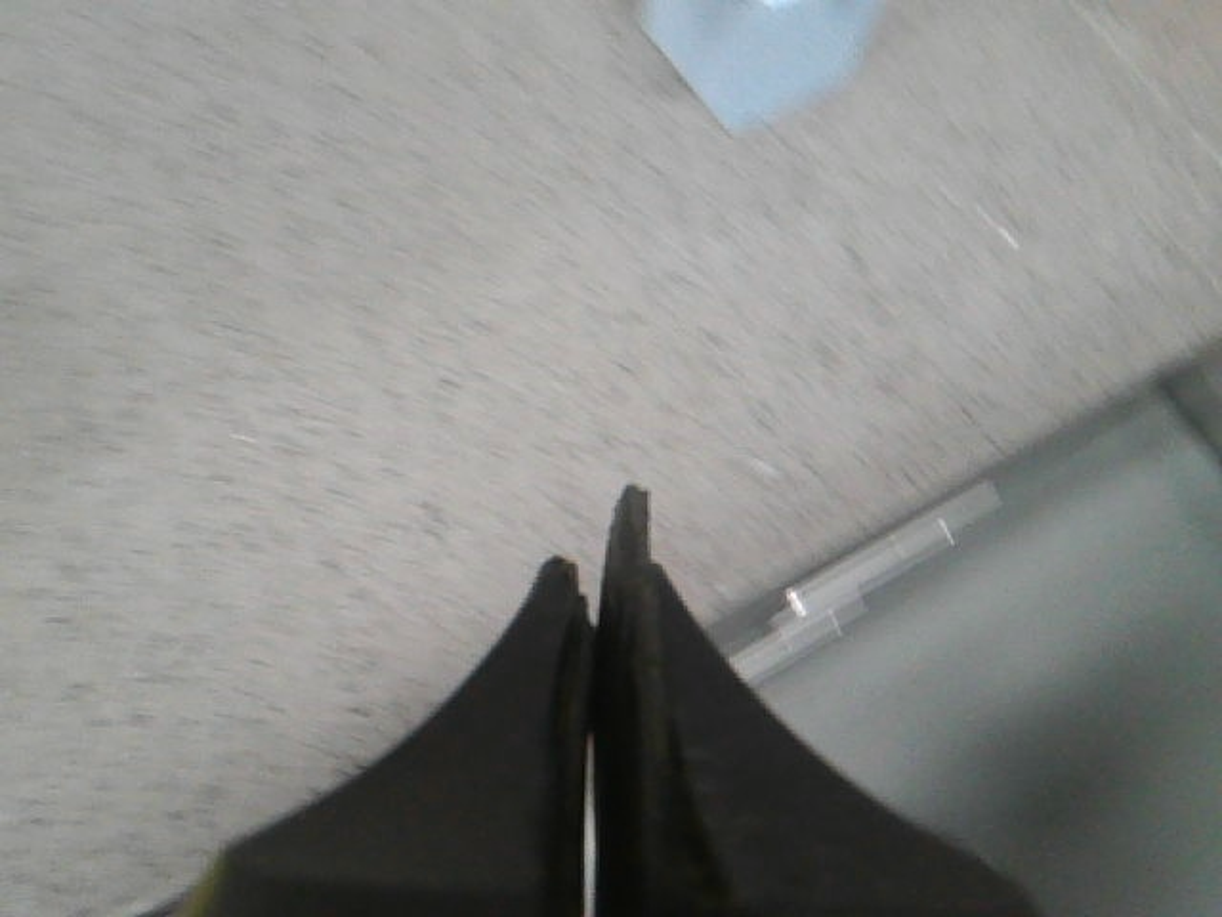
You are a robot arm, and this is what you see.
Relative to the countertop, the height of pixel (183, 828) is 0 millimetres.
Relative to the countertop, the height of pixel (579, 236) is 0 millimetres.
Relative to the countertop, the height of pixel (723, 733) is 192 millimetres.
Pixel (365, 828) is 203 millimetres above the countertop.
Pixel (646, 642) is 179 millimetres above the countertop.
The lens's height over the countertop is 269 millimetres.
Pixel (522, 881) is 210 millimetres above the countertop.
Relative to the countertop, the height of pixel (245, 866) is 209 millimetres.
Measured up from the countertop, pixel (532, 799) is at 200 millimetres.
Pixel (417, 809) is 201 millimetres above the countertop.
